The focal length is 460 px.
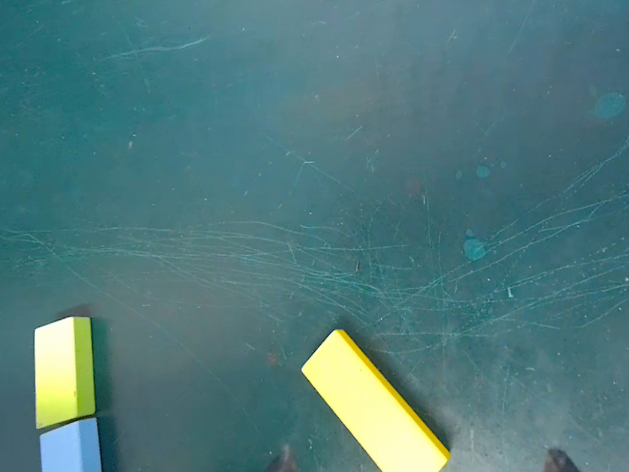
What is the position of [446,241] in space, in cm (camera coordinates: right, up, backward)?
(8.3, -0.3, -27.1)

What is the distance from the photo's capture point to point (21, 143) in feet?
1.374

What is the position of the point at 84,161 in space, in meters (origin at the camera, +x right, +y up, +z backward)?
(-0.168, 0.053, -0.390)

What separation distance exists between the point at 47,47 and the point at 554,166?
41.9cm

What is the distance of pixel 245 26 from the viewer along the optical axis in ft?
1.202

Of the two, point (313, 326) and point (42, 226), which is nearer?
point (313, 326)

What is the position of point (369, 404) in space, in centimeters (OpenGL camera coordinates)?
(3.3, -8.8, -25.5)

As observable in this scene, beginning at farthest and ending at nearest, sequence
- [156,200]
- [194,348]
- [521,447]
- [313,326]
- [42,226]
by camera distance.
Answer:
[42,226] > [156,200] > [194,348] > [313,326] > [521,447]

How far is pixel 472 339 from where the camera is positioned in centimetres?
25.3

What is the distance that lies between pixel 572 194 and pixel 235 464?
25.4 centimetres

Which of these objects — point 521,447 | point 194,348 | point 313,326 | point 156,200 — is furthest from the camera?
point 156,200

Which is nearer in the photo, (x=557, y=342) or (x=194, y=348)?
(x=557, y=342)

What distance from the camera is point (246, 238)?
0.324 m

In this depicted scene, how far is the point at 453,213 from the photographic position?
0.273 metres

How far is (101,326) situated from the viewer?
0.349 m

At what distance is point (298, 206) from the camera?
1.032ft

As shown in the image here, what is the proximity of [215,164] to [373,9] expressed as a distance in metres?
0.154

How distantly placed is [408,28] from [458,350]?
209 mm

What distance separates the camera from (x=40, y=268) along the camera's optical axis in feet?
1.249

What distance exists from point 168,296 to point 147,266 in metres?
0.028

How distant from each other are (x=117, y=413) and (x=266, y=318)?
4.51 inches

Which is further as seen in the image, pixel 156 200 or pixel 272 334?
pixel 156 200

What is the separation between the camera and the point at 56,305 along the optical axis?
0.367m
